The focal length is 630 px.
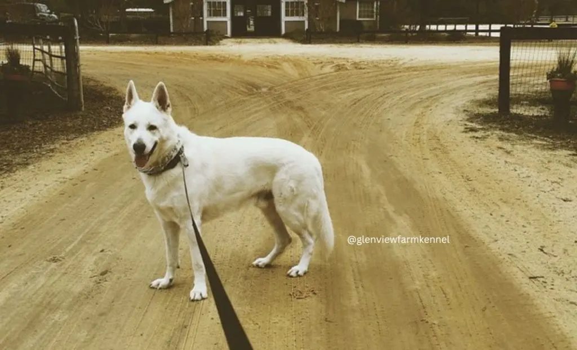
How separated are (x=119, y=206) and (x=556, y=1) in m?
50.5

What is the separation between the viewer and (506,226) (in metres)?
7.18

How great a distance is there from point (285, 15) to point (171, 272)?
132 ft

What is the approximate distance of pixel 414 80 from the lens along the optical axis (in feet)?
63.3

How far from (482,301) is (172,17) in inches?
1616

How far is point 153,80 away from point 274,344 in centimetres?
1574

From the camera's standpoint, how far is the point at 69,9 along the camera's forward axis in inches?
1710

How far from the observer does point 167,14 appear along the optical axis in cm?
4512

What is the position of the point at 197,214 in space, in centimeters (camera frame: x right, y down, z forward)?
(-77, 33, 532)

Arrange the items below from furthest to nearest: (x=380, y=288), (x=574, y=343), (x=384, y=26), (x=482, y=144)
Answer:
(x=384, y=26), (x=482, y=144), (x=380, y=288), (x=574, y=343)

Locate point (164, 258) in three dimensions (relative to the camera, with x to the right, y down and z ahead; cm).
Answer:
(-125, 84, 636)

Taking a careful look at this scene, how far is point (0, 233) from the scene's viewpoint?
714 centimetres

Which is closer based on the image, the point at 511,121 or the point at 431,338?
the point at 431,338

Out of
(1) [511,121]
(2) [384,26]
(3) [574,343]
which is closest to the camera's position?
(3) [574,343]

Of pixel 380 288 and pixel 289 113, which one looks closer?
pixel 380 288

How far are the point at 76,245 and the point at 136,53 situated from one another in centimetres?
2315

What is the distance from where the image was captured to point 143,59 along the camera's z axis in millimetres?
25469

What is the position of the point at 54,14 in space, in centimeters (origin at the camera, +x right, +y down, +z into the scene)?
(-1495, -1024, 4053)

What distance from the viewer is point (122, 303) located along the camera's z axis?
5.33 m

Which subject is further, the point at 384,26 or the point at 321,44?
the point at 384,26

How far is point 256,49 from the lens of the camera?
30.2 meters

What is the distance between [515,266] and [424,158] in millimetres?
4530

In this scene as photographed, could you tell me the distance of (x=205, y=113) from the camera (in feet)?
47.4
